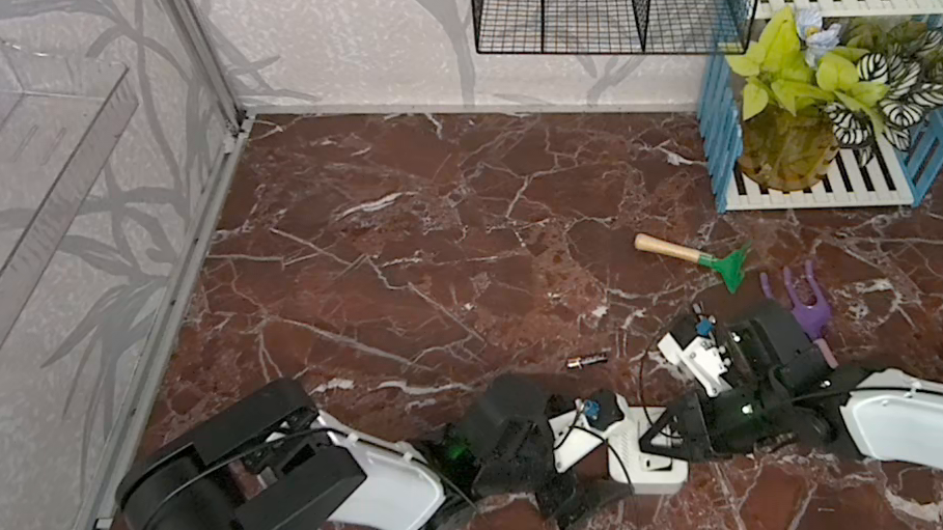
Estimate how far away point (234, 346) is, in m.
0.970
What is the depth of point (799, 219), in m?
1.095
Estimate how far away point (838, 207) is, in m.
1.103
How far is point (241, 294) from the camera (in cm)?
102.1
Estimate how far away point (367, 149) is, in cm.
118.4
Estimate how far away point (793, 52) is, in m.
0.943
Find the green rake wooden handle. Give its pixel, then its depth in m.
(729, 265), 1.044 m
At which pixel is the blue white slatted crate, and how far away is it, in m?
(896, 170), 1.138 m
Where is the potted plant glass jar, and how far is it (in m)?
(822, 91), 0.917 m
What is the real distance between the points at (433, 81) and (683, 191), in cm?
43.7
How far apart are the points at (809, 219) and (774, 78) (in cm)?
25.3
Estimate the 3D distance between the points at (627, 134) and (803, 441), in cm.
61.0
